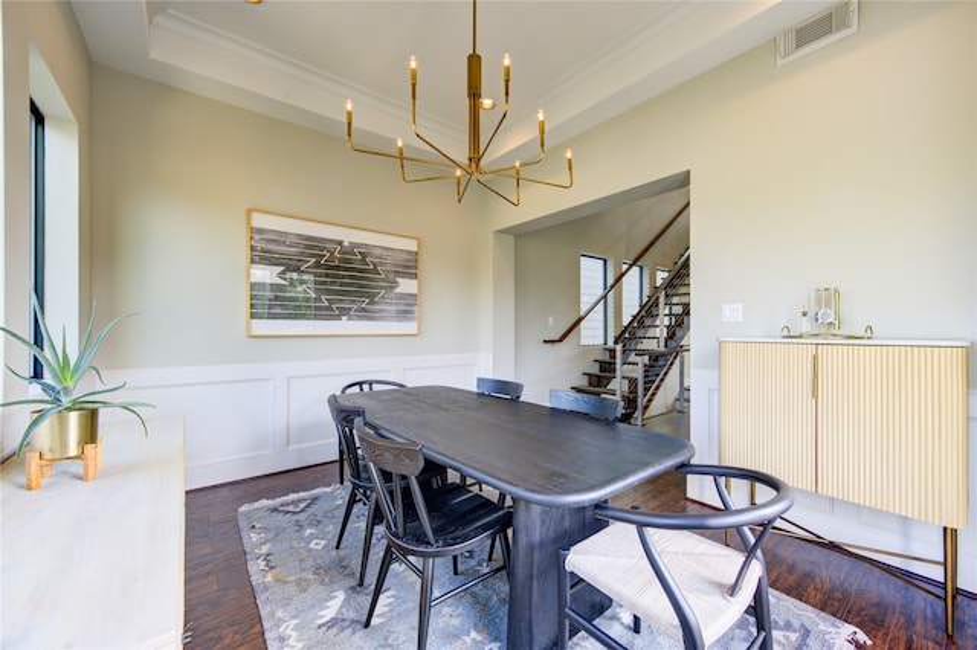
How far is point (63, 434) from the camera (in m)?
1.14
